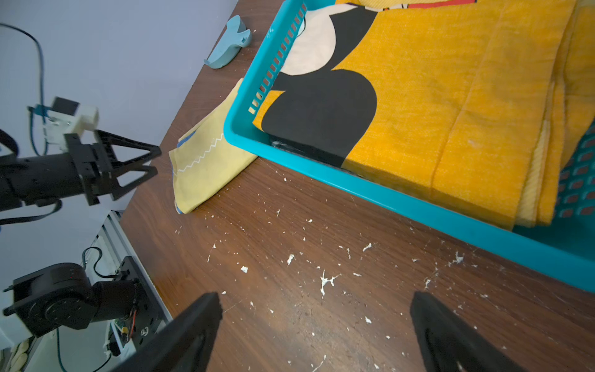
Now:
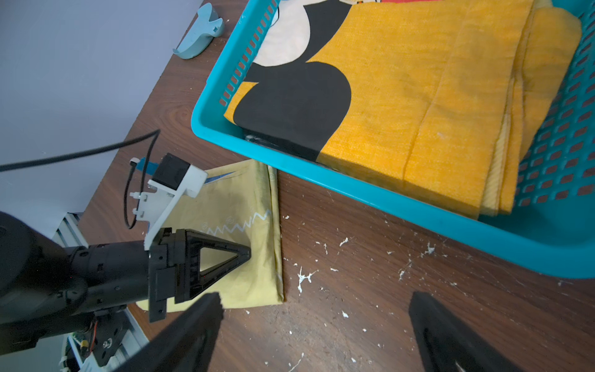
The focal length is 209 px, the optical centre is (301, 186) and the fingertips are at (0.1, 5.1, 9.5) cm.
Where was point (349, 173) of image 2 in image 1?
[374, 180]
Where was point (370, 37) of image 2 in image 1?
[397, 44]
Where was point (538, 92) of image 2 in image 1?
[583, 95]
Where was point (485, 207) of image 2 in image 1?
[520, 218]
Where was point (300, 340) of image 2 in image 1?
[323, 342]
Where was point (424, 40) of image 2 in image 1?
[453, 45]
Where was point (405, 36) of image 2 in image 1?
[433, 41]
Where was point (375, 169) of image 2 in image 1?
[401, 176]
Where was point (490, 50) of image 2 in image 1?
[527, 53]
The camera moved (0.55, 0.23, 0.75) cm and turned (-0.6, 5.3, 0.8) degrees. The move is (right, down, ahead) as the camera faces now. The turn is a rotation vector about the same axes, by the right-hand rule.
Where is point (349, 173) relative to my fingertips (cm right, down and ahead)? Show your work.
Same point in image 1: (374, 180)
Lens distortion: small
Corrected for the turn = (374, 180) rotated by (0.6, -5.3, -0.8) degrees = (353, 177)
Shift in x = 353 - 349 = 4 px, too small to triangulate
Estimated depth ~ 19.7 cm
Right of the camera = (x - centre x) * depth / focal length = (349 - 301) * 19.7 / 209 = 4.5 cm
Down from the camera = (y - centre y) * depth / focal length = (173 - 186) * 19.7 / 209 = -1.2 cm
From the fingertips = (right, down, depth) - fingertips = (4.5, -1.2, 19.7) - (0.1, 5.1, 9.5) = (4.4, -6.3, 10.2) cm
Would the fingertips close on that exact spot? no
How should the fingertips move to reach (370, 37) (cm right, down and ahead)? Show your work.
Same point in image 1: (397, 44)
Lens distortion: small
Corrected for the turn = (397, 44) rotated by (0.6, -5.3, -0.8) degrees = (373, 45)
Shift in y = 45 - 37 = 8 px, too small to triangulate
Estimated depth ~ 23.1 cm
Right of the camera ~ 7.7 cm
Down from the camera ~ -15.4 cm
From the fingertips = (right, down, depth) - fingertips = (7.7, -15.4, 23.1) - (0.1, 5.1, 9.5) = (7.6, -20.5, 13.6) cm
Would the fingertips close on that exact spot? no
